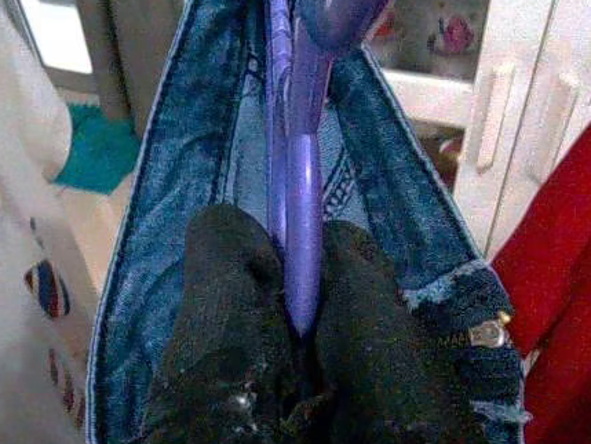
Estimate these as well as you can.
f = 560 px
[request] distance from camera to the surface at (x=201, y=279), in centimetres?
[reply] 7
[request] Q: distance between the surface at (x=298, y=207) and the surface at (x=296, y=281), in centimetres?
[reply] 1
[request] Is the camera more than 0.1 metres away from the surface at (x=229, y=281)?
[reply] Nope
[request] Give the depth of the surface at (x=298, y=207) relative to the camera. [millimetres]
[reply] 78
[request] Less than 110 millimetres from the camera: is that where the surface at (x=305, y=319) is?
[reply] Yep
